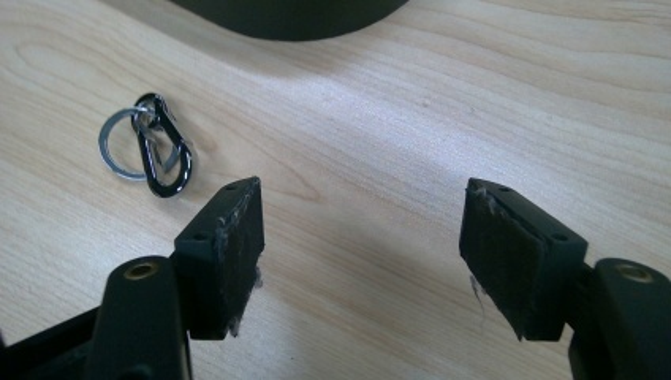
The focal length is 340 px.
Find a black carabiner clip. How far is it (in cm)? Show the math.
Position in the image: (162, 122)
Edge pixels: (140, 150), (183, 139)
Apparent size = √((183 − 140)² + (150 − 139)²) = 44 px
True size ≈ 1.7 cm
Distance from the camera = focal length × true size ÷ apparent size = 340 × 1.7 ÷ 44 = 13.1 cm
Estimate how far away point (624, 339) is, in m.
0.05
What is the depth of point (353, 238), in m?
0.14
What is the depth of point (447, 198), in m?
0.14
